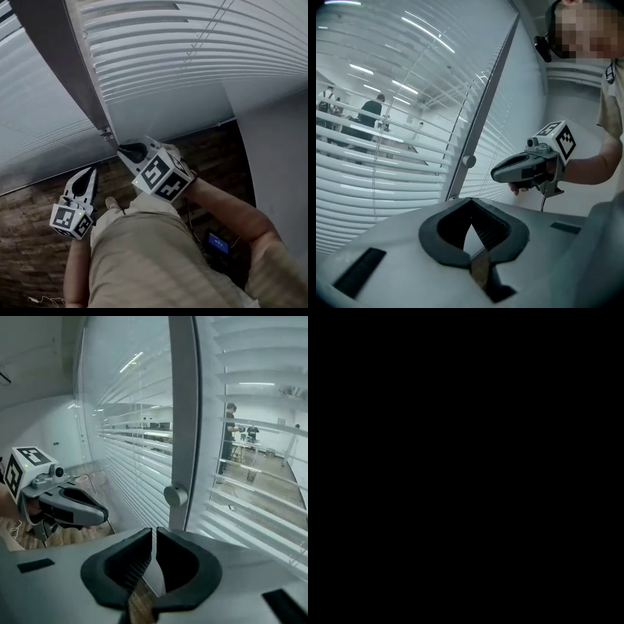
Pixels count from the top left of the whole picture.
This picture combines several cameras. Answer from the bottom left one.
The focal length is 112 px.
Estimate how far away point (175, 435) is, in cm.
12.8
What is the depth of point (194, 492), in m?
0.138
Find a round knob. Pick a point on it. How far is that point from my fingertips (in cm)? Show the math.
Where the fingertips would meet: pixel (149, 525), depth ≈ 10.7 cm
Round knob: pixel (175, 496), depth ≈ 14.6 cm
Ahead = object depth − fingertip depth = 14.6 − 10.7 = 3.9 cm
Right of the fingertips ≈ 3.2 cm
Down from the fingertips ≈ -2.2 cm
Total distance = √(ahead² + right² + down²) = √(3.9² + 3.2² + (-2.2)²) = 5.5 cm
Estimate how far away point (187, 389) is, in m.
0.095
